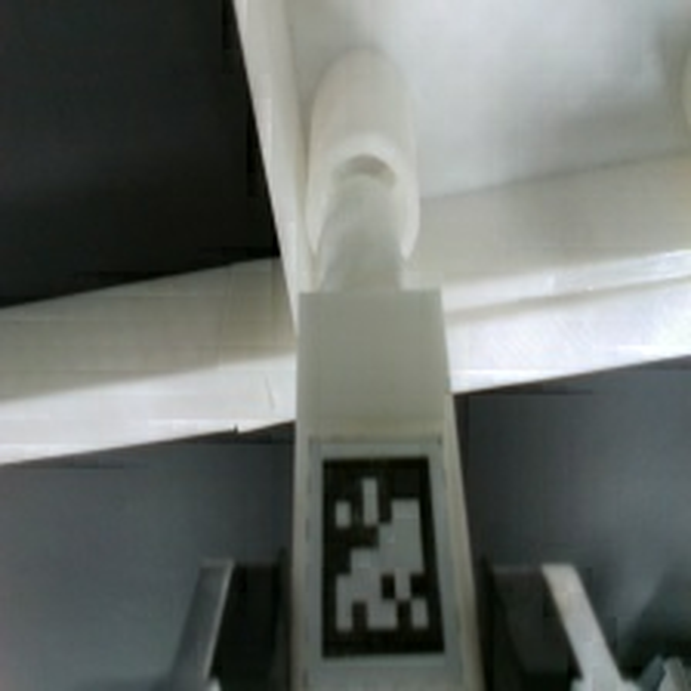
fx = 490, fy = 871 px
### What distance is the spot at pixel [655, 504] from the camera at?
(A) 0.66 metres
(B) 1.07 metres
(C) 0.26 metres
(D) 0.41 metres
(C) 0.26 metres

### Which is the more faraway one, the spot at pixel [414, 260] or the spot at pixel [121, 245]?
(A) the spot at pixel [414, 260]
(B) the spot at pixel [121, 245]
(B) the spot at pixel [121, 245]

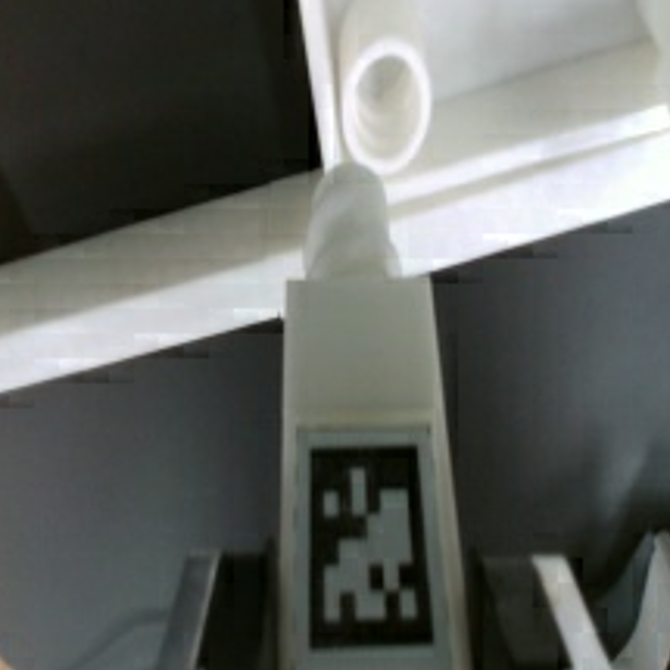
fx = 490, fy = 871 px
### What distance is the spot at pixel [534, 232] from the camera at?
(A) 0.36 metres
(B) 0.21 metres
(B) 0.21 metres

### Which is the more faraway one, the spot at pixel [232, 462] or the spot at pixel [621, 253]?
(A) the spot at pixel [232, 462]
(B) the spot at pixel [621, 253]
(A) the spot at pixel [232, 462]

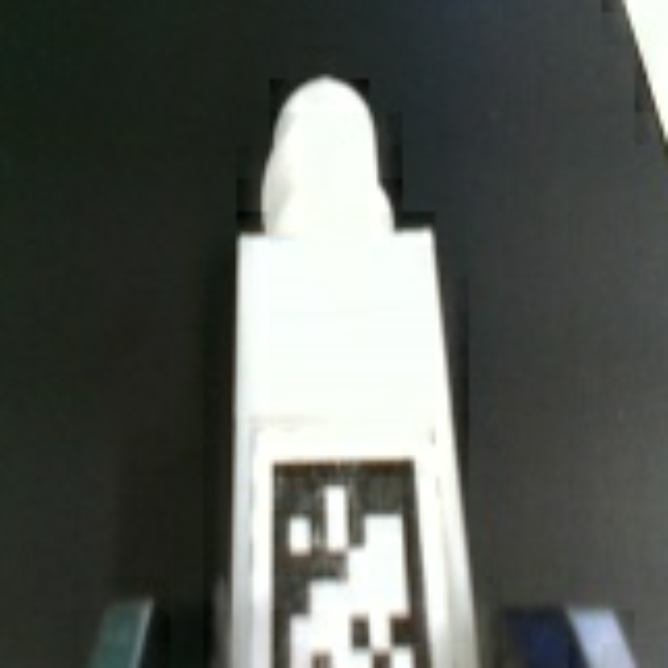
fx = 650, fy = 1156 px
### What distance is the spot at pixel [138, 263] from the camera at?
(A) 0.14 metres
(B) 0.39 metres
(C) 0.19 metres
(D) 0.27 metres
(A) 0.14 metres

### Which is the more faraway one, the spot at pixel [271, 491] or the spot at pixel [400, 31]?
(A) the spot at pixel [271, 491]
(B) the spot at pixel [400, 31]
(B) the spot at pixel [400, 31]

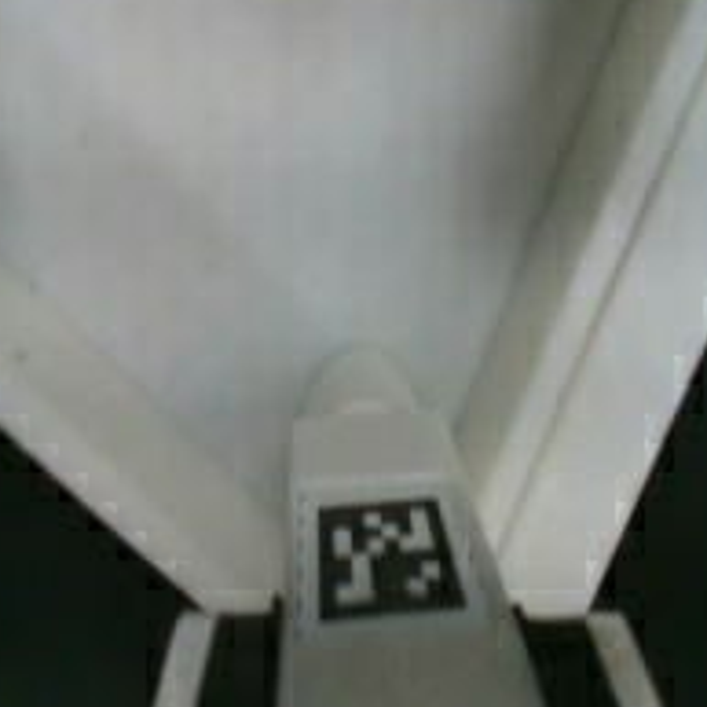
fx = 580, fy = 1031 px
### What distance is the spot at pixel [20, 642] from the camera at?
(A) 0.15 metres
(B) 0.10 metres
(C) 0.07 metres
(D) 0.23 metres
(A) 0.15 metres

